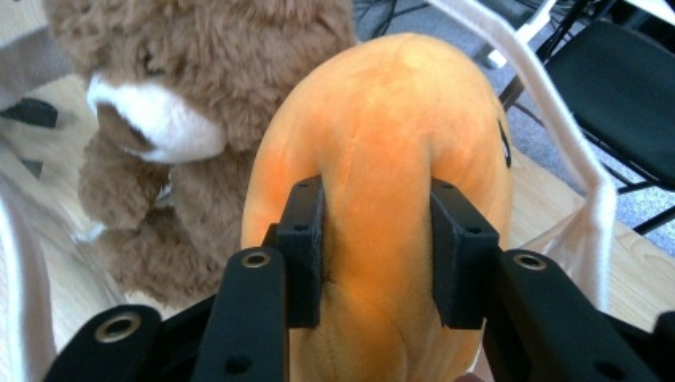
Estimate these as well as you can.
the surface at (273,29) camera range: 124 mm
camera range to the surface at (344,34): 139 mm
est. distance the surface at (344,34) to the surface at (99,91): 102 mm
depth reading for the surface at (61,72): 170 mm
